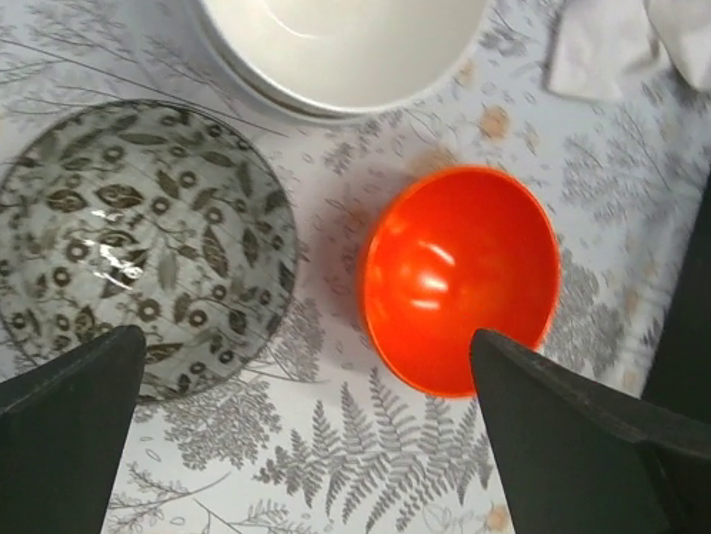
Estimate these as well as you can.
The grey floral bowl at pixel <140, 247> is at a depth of 0.251 m.
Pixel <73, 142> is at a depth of 0.203 m.
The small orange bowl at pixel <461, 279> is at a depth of 0.303 m.
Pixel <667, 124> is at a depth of 0.400 m.
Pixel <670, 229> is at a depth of 0.411 m.
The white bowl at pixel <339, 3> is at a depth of 0.257 m.
